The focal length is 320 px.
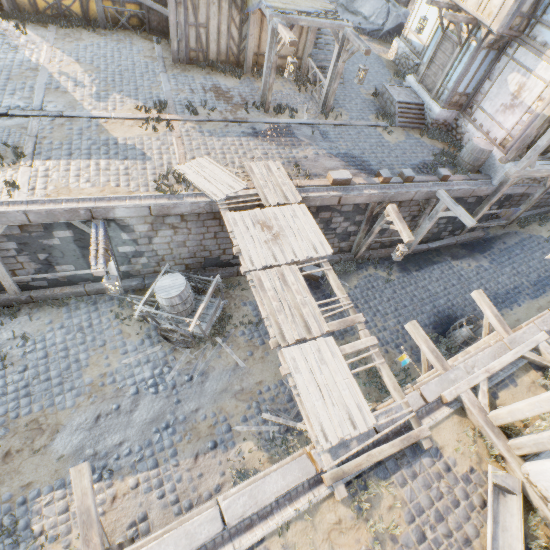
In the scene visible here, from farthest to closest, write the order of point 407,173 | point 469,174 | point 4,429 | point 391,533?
point 469,174
point 407,173
point 4,429
point 391,533

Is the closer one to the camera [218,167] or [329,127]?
[218,167]

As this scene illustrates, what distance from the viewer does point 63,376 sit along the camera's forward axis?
355 inches

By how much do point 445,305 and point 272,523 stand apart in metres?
11.0

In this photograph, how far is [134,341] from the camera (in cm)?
994

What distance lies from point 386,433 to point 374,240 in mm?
8441

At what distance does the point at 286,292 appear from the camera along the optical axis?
7672mm

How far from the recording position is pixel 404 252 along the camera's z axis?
10739 millimetres

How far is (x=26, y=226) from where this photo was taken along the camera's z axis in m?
8.55

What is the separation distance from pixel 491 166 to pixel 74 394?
55.1ft

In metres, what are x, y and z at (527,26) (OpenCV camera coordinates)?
(8.99, -8.82, 11.35)

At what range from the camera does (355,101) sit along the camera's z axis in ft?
49.8

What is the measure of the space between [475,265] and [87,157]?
1567cm

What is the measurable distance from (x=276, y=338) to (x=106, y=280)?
466 cm

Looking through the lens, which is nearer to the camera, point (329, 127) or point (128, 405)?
point (128, 405)

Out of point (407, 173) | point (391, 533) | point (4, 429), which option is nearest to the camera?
point (391, 533)

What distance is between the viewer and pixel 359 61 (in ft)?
60.1

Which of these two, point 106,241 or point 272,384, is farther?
point 272,384

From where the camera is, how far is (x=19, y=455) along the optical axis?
7.81 metres

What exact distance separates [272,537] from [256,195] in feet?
26.8

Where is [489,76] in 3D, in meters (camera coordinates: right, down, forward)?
(8.66, -7.98, 12.86)

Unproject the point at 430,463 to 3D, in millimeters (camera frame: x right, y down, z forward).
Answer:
(3089, 3745, 6199)

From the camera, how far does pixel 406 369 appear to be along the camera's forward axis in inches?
425
